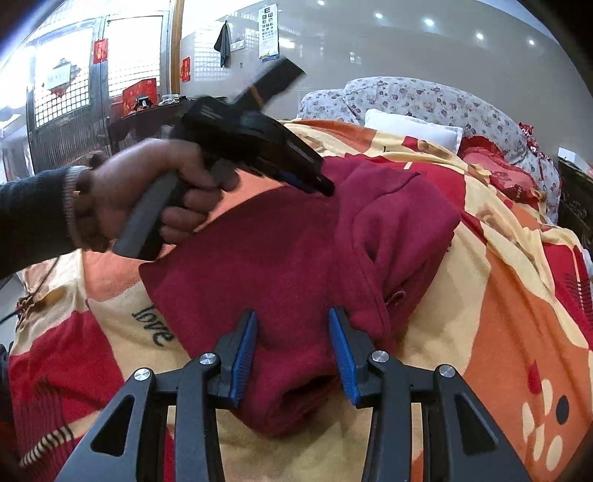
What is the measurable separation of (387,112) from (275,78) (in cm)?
86.7

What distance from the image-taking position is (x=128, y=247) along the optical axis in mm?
134

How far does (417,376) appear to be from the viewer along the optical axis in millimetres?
67

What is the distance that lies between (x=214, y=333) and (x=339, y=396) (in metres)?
0.078

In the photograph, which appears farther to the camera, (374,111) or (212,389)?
(374,111)

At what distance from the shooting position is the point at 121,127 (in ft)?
4.255

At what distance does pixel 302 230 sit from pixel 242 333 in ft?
0.272

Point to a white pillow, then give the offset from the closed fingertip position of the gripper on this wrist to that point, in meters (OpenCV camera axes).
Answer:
(411, 130), offset (0.445, -0.506, 0.541)

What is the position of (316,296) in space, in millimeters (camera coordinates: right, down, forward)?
(13, 22, 119)

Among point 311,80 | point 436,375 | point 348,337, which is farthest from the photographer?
point 311,80

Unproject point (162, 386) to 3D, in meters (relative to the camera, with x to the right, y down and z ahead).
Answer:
(-0.046, 0.047, 0.062)

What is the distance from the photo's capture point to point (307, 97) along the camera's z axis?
943 mm

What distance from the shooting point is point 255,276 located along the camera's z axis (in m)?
0.132

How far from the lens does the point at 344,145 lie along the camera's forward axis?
1.646 ft

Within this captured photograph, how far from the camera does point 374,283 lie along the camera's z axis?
0.372ft

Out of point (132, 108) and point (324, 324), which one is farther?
point (132, 108)

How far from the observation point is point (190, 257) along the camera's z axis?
147 mm

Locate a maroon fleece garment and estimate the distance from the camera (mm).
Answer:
(297,260), 135 mm

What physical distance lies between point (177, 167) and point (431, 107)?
3.247 feet
